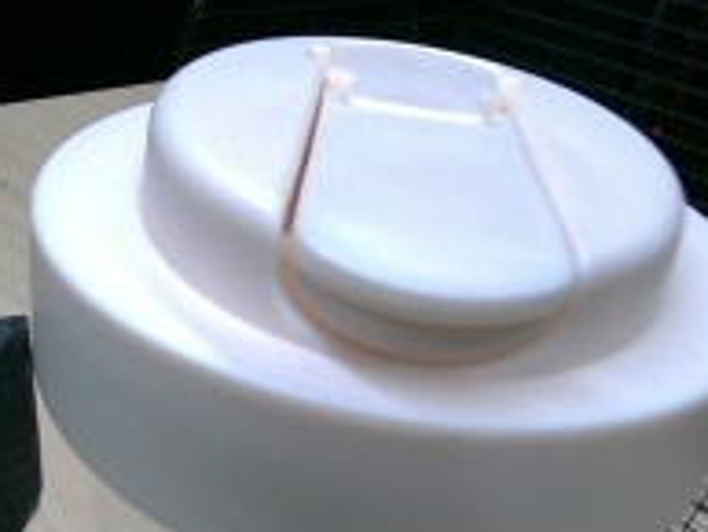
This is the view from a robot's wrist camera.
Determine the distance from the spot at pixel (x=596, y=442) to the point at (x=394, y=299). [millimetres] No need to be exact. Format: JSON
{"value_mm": 21}

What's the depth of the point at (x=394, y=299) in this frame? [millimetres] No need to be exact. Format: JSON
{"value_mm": 65}

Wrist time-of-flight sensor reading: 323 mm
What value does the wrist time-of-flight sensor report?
323 mm

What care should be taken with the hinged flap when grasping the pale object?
Avoid prying or forcing it.

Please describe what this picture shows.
The picture shows a close view of a round, stepped, pale plastic object with a tapered flap on top, resting on a light wooden surface with a dark grid behind it.

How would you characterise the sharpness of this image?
The image is rather soft and slightly blurred.

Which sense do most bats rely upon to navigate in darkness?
Most bats rely upon hearing, using echolocation to navigate.

